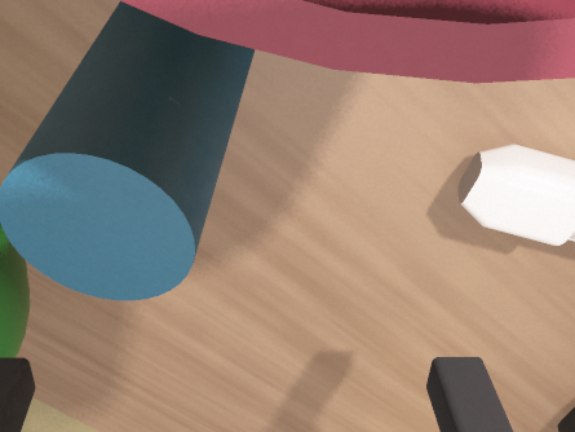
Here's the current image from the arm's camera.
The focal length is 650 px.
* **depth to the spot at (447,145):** 13.5 cm
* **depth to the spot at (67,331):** 19.4 cm
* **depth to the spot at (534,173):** 12.5 cm
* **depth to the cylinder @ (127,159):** 7.2 cm
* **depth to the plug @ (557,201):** 12.6 cm
